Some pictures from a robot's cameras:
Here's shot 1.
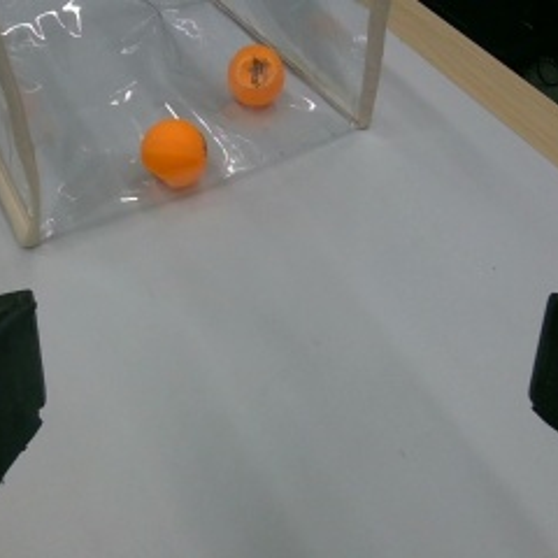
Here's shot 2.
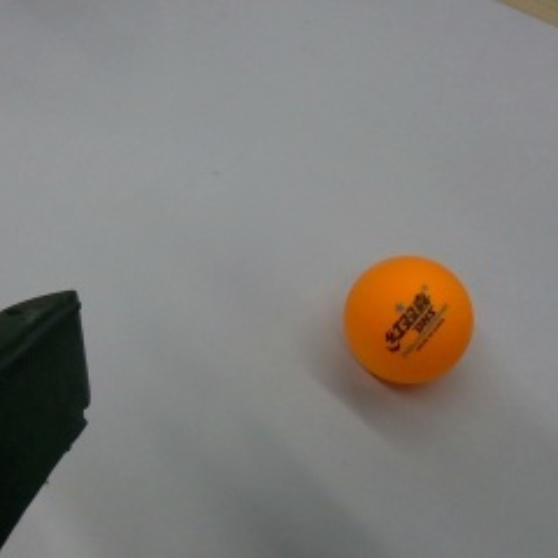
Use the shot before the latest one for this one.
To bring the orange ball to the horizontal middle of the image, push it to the right.
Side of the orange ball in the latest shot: right.
